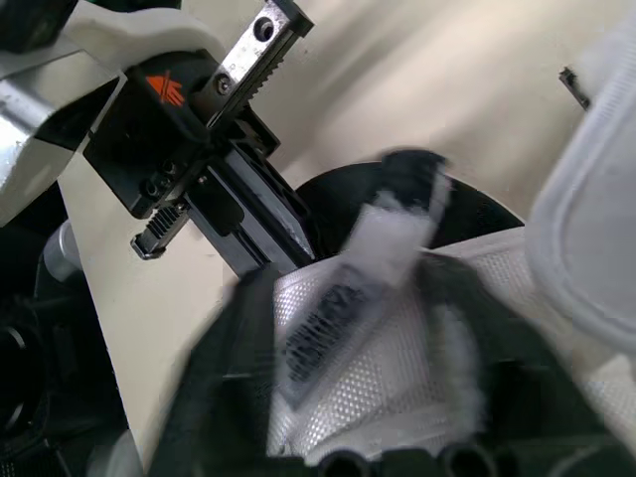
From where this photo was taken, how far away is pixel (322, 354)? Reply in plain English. Relative to the camera, pixel (322, 354) sits at a depth of 3.8 inches.
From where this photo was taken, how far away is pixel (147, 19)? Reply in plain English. Relative to the camera, pixel (147, 19) sits at a depth of 4.2 inches.
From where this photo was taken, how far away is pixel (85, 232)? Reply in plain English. Relative to the camera, pixel (85, 232) sits at a depth of 9.1 inches.
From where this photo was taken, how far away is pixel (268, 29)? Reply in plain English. Relative to the camera, pixel (268, 29) sits at a depth of 4.2 inches.
